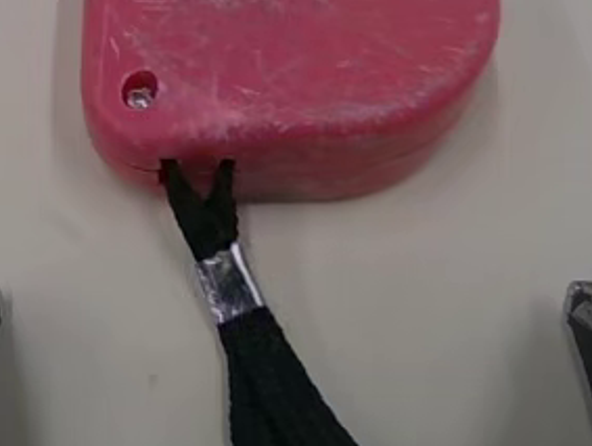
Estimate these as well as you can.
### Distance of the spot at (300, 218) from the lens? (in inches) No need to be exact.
4

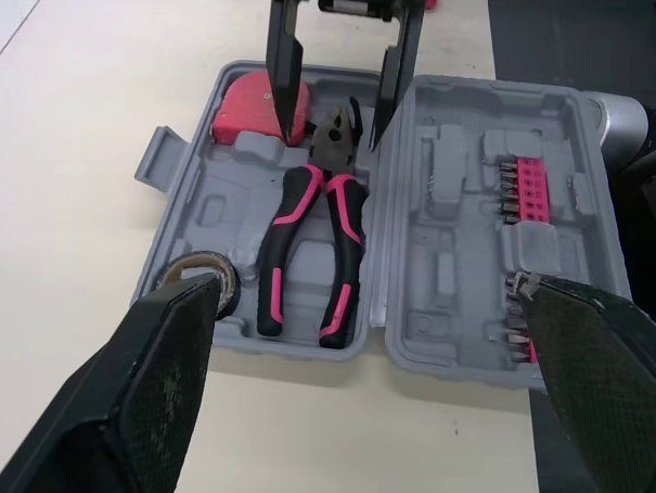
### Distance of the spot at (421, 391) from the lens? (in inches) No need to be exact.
8

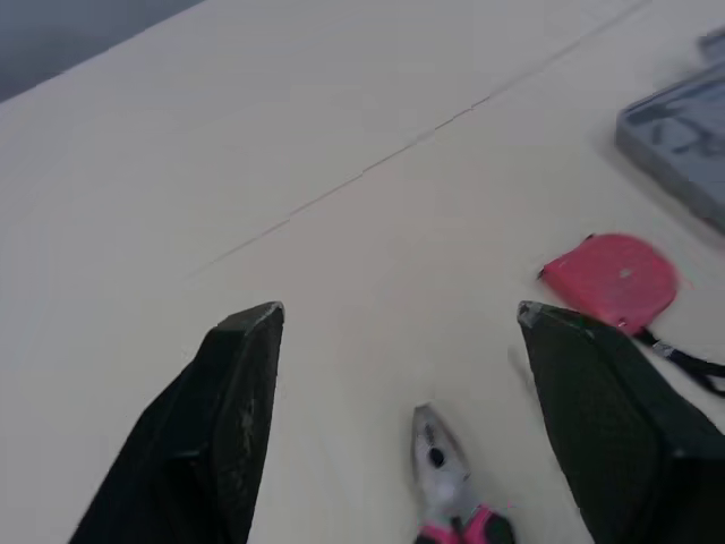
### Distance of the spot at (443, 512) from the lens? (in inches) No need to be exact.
8

